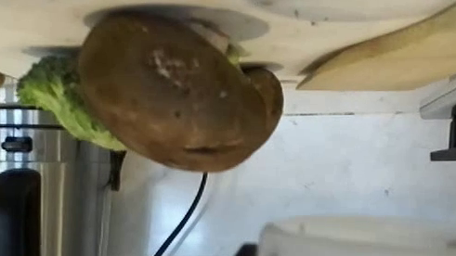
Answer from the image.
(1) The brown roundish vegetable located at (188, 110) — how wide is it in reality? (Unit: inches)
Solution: 1.6 in
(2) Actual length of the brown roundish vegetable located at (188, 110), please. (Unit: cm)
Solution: 6.1 cm
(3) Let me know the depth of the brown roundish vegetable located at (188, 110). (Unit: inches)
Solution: 7.6 in
